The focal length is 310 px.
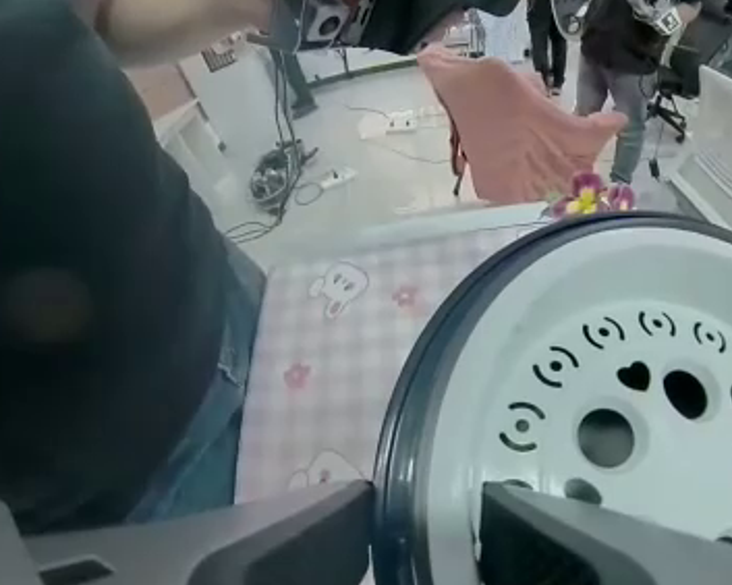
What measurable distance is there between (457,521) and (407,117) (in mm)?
2950

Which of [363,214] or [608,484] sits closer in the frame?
[608,484]

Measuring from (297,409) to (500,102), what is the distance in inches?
41.67

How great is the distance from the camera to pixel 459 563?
0.077 meters

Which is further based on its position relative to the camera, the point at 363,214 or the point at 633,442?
the point at 363,214

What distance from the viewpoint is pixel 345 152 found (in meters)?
2.463

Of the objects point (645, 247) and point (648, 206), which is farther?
point (648, 206)

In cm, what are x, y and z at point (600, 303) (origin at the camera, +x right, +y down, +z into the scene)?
(11.0, 0.3, 12.2)

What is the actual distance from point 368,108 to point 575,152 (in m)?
2.365

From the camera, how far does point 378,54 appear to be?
3.420 m

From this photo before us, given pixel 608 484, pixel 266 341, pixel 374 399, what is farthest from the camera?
pixel 266 341

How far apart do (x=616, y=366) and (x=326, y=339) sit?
0.344m

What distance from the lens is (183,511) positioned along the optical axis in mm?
280

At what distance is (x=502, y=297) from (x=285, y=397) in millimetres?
330

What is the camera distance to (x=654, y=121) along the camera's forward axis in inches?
68.87

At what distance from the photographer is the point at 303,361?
40.2cm

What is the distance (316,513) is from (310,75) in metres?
4.372

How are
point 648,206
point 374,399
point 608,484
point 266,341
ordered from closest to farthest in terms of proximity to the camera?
point 608,484 → point 374,399 → point 266,341 → point 648,206

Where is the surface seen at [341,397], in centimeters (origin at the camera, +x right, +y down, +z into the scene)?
(-3.2, 12.2, 35.7)

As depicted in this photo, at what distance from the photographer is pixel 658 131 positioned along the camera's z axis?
1.674 m

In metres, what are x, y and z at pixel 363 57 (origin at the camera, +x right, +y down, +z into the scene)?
(-0.134, -2.847, 3.432)

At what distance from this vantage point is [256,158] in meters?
2.834

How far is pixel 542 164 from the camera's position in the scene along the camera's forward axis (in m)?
1.063
